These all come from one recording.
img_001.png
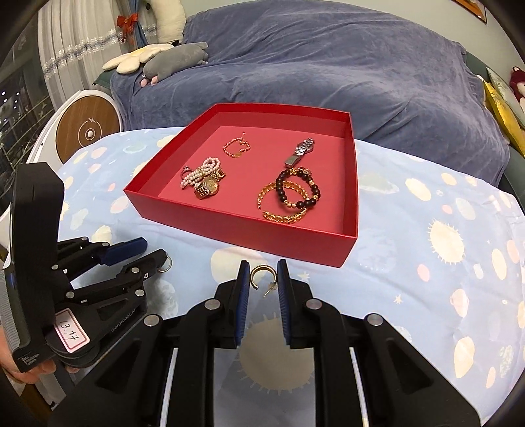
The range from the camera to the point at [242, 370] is 12 centimeters.
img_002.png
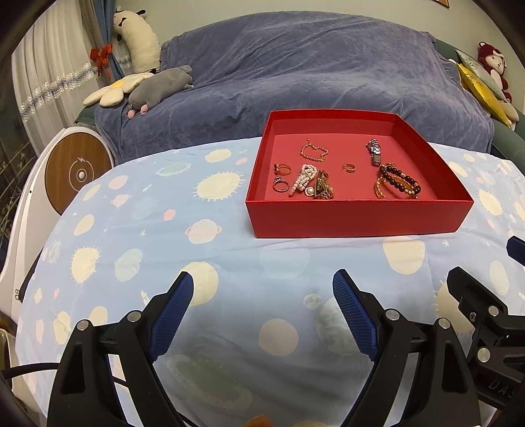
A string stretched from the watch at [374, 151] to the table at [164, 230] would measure 32 centimeters.
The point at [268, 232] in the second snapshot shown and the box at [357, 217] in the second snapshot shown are 8 centimeters apart.
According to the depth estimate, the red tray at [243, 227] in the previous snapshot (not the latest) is 16 centimeters from the camera.
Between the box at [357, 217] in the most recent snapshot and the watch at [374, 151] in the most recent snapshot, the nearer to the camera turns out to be the box.
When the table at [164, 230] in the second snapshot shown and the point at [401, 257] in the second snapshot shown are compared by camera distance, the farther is the table at [164, 230] in the second snapshot shown.
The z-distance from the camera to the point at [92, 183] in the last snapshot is 36 centimeters.
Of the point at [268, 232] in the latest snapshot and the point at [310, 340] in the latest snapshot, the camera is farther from the point at [268, 232] in the latest snapshot.
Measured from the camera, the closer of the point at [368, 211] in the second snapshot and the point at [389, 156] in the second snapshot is the point at [368, 211] in the second snapshot.
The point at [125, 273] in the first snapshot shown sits 13 centimeters from the camera.
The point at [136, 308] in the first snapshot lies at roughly 10 centimeters from the camera.
